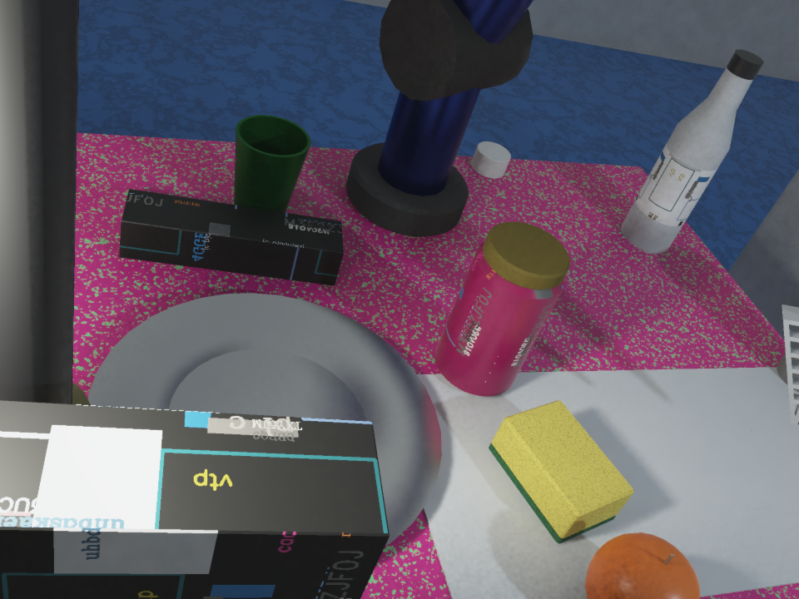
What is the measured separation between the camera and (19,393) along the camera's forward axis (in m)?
0.362

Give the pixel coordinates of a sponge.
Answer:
[559, 470]

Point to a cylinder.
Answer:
[490, 160]

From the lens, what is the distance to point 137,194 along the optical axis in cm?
71.8

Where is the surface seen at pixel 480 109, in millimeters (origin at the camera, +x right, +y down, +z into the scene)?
(256, -599, 2616)

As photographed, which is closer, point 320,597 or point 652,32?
point 320,597

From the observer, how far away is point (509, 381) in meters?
0.696

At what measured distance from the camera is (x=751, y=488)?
0.708 meters

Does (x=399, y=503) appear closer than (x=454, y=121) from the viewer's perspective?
Yes

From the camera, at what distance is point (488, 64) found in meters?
0.745

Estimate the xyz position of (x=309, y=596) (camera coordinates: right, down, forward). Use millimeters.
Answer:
(-38, 125, 349)

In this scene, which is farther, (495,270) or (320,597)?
(495,270)

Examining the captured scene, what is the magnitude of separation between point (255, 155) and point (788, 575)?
21.84 inches

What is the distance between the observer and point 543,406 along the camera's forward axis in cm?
65.8

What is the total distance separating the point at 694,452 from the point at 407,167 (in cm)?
37.7

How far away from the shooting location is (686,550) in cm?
63.9

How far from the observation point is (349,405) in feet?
2.138

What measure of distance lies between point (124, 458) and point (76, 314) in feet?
1.217

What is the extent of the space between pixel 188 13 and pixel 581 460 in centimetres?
232.8
